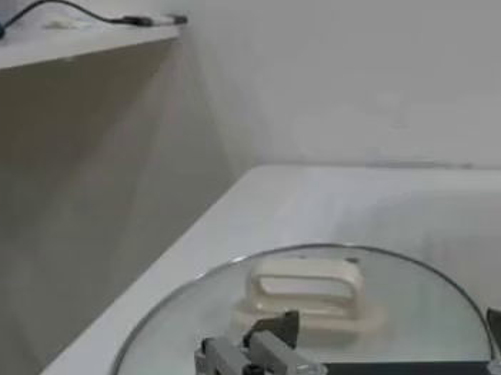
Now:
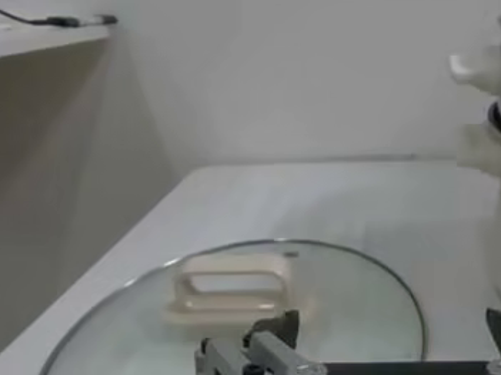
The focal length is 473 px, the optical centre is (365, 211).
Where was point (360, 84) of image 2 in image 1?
[422, 90]
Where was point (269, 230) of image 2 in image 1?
[330, 234]
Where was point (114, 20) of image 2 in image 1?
[185, 20]
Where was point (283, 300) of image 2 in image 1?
[352, 307]
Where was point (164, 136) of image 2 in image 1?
[225, 133]
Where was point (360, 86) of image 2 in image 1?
[422, 91]
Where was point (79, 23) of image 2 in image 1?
[152, 23]
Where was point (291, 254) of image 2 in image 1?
[353, 260]
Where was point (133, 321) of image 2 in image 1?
[200, 317]
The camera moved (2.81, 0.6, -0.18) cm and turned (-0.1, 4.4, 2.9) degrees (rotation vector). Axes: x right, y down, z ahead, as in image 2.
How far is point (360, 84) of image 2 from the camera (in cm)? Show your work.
Match in image 1: (422, 90)
Lens distortion: small
Without the rotation = (422, 90) rotated by (0.1, -4.4, -2.9) degrees = (379, 88)
Shift in x = 379 - 360 = 19 px
Pixels from centre = 379 - 365 = 14 px
Depth = (focal length * move right - pixels from centre * move ahead) / shift = (473 * 2.81 - 14 * (-0.18)) / 19 = (1329.13 - (-2.52)) / 19 = 1331.65 / 19 = 70.1 cm
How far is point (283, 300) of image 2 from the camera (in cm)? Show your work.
Match in image 1: (352, 307)
Lens distortion: small
Without the rotation = (352, 307) rotated by (0.1, -4.4, -2.9) degrees = (320, 308)
Shift in x = 320 - 283 = 37 px
Pixels from centre = 320 - 365 = -45 px
Depth = (focal length * move right - pixels from centre * move ahead) / shift = (473 * 2.81 - (-45) * (-0.18)) / 37 = (1329.13 - 8.1) / 37 = 1321.03 / 37 = 35.7 cm
